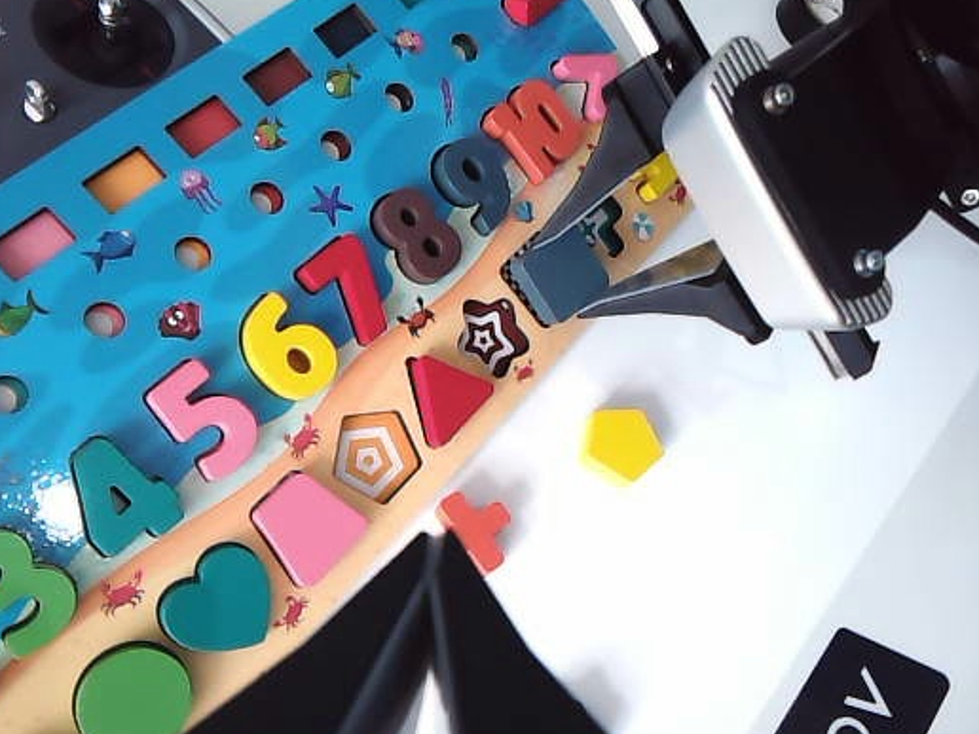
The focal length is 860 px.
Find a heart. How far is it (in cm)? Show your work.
Position in the image: (217, 598)
Endpoints: (192, 575), (257, 642)
Apparent span = sqrt((257 - 192)^2 + (642 - 575)^2) = 93 px
True span ≈ 3.1 cm
Depth = focal length * true span / apparent span = 860 * 3.1 / 93 = 28.7 cm
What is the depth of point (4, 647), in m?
0.26
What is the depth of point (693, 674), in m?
0.35
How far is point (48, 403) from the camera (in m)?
0.28
